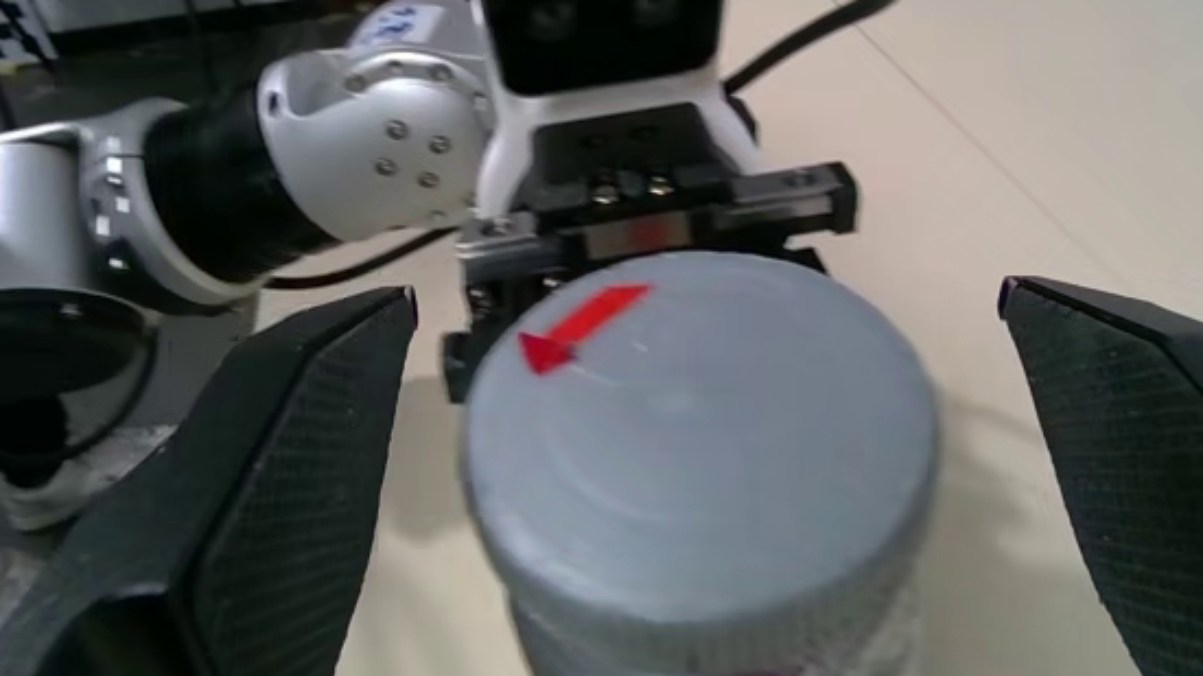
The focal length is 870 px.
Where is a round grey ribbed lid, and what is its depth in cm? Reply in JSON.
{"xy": [698, 497], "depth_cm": 8.3}
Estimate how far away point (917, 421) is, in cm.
9.3
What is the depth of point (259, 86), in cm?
25.5
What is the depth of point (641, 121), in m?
0.178
